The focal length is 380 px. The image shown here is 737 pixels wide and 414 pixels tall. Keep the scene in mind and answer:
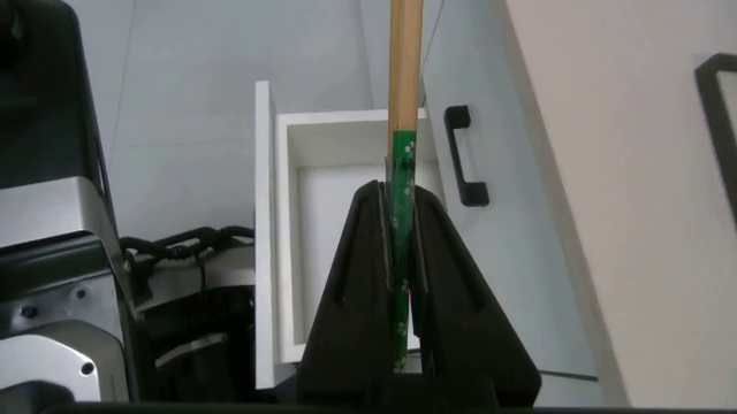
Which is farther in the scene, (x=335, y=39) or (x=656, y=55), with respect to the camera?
(x=335, y=39)

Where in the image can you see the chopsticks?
[407,69]

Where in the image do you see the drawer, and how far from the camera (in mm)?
(334,207), 622 mm

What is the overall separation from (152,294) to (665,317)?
0.831 m

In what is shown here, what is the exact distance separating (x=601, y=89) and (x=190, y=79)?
4.025ft

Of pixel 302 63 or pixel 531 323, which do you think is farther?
pixel 302 63

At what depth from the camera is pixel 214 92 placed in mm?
1146

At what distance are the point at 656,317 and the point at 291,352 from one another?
0.373 m

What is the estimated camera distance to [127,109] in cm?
112.6

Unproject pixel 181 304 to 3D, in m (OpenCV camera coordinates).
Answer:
(-0.373, 0.197, 0.745)

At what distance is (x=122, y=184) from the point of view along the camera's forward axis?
104.4cm

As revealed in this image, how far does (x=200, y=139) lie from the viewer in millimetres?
1095

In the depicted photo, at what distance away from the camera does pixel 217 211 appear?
1025mm

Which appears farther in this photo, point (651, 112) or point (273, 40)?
point (273, 40)

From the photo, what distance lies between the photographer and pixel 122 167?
3.485ft

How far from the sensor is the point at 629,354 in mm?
143

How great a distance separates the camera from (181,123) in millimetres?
1113

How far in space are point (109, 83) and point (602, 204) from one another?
1.397 meters

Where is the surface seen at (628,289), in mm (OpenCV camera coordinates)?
(106, 34, 153)
